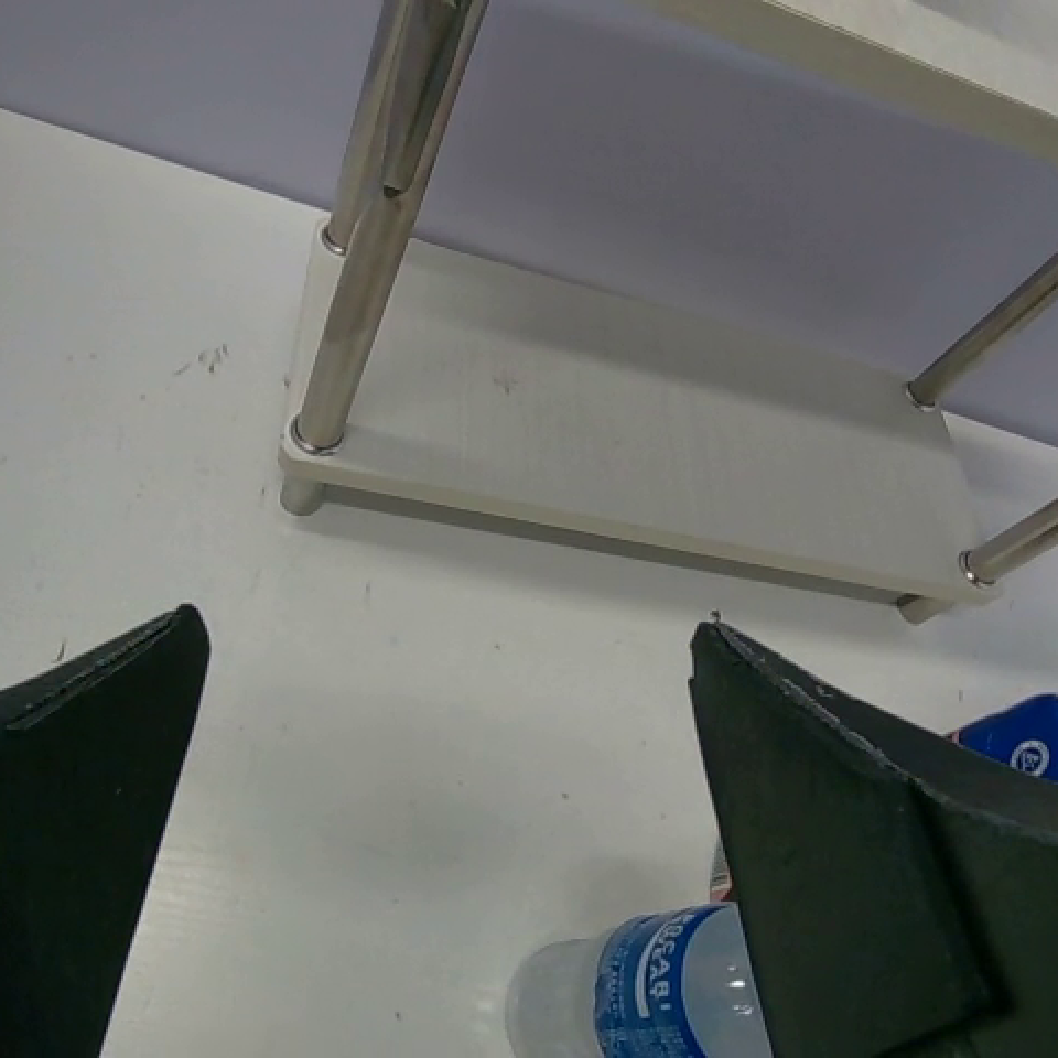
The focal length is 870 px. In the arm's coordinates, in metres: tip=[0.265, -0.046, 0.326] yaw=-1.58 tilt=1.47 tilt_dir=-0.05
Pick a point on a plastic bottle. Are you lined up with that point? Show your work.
Plastic bottle: pixel (662, 986)
Going straight down, the gripper lands at: (237, 925)
Error right in the image ≈ 0.137 m
Error up in the image ≈ -0.033 m
Image right, in the arm's axes = (cos(yaw), sin(yaw)) = (cos(-1.58), sin(-1.58)) = (-0.009, -1.000)
Image up, in the arm's axes = (-sin(yaw), cos(yaw)) = (1.000, -0.009)
Move = error right × image right + error up × image up = 0.137 × (-0.009, -1.000) + (-0.033) × (1.000, -0.009) = (-0.034, -0.137) m
Target = tip + move = (0.265, -0.046) + (-0.034, -0.137) = (0.231, -0.183) m
Distance to move = √((-0.034)² + (-0.137)²) = 0.141 m
Lined up (within 0.02 m)? 0.141 ≥ 0.02, so no
